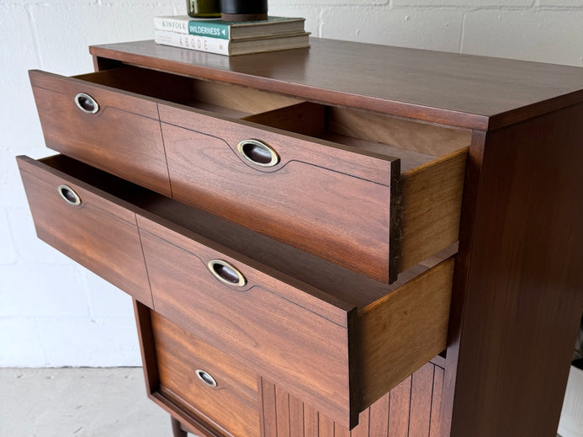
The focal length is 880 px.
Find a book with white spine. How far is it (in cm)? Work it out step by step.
Location: (231, 44)
Edges: (156, 42), (307, 44)
Size in pixels = √((307 − 156)² + (44 − 42)²) = 151 px
Actual size ≈ 27.3 cm
Distance from the camera = focal length × actual size / size in pixels = 880 × 27.3 / 151 = 159.1 cm
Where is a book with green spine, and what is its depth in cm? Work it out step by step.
Location: (230, 27)
Edges: (155, 25), (304, 27)
Size in pixels = √((304 − 155)² + (27 − 25)²) = 149 px
Actual size ≈ 26.9 cm
Distance from the camera = focal length × actual size / size in pixels = 880 × 26.9 / 149 = 158.9 cm
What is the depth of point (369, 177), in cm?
109.1
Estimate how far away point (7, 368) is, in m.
2.47
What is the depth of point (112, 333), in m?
2.42
